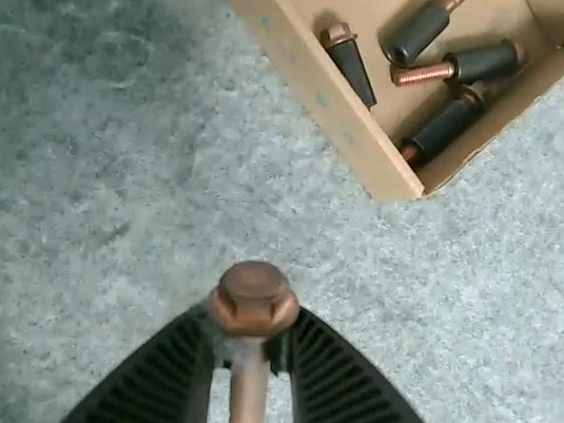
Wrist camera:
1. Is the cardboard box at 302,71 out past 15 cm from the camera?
Yes
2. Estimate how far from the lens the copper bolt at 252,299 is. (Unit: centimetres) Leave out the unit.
10.8
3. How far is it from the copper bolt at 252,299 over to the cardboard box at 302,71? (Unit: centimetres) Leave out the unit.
15.7
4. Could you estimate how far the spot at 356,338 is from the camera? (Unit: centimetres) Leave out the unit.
26.5
